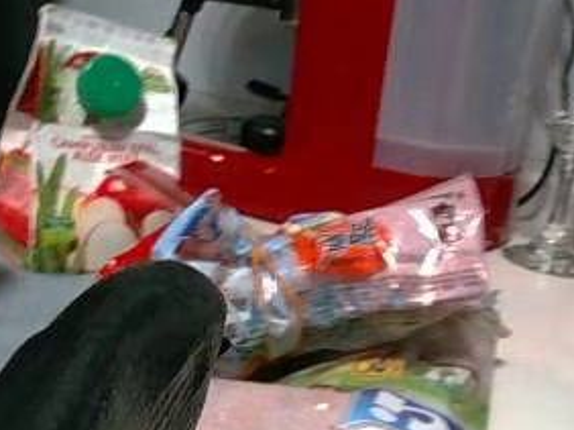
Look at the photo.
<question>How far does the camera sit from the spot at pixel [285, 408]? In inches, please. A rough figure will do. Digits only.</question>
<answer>9</answer>
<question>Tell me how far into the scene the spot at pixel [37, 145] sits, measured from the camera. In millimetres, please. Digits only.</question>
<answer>397</answer>
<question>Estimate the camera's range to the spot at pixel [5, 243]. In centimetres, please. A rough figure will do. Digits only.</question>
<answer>40</answer>
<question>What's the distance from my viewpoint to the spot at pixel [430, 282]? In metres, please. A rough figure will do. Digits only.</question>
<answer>0.25</answer>
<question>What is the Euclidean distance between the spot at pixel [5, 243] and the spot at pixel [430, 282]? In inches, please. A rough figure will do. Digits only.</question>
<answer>9</answer>
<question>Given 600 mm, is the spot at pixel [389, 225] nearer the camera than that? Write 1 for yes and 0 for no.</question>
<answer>1</answer>
